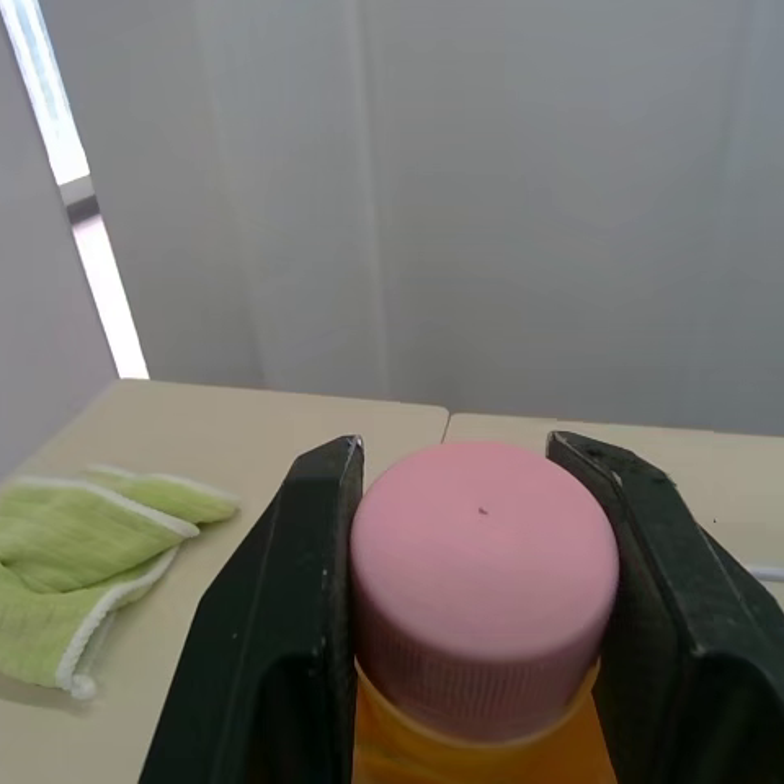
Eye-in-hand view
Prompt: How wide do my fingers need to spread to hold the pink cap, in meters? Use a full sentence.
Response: The pink cap measures 0.028 metres across.

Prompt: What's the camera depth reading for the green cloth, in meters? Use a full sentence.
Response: The camera is separated from the green cloth by 0.406 metres.

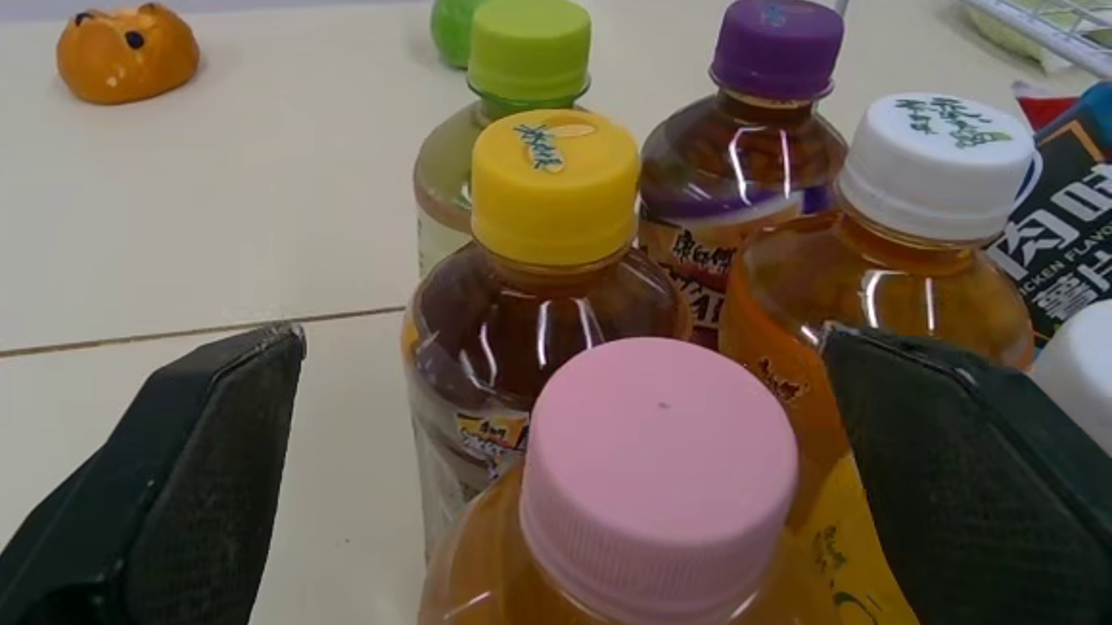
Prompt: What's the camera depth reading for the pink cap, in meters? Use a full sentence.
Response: The camera is separated from the pink cap by 0.077 metres.

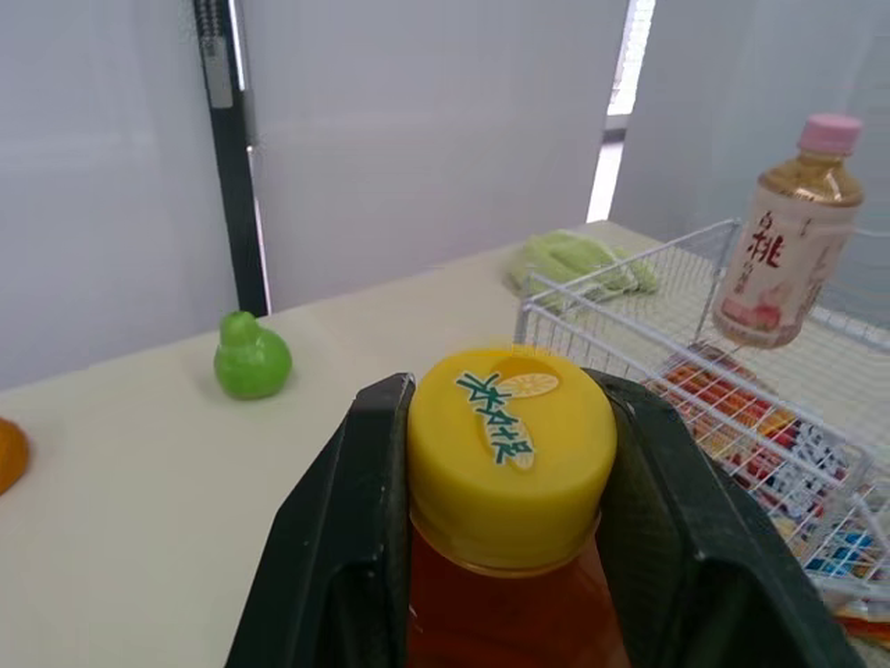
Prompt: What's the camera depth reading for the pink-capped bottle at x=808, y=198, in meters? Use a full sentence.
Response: The camera is separated from the pink-capped bottle at x=808, y=198 by 0.332 metres.

